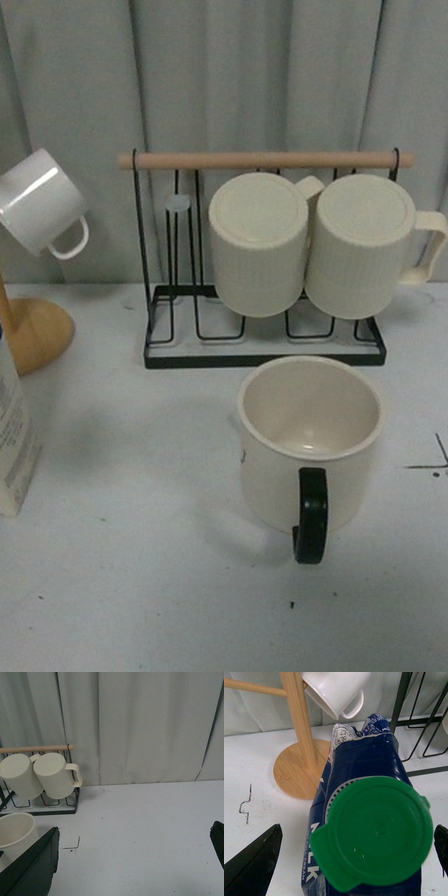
- How far is the cap near (374, 833) from where the fingertips are? (in centimetres)
- 5.0 centimeters
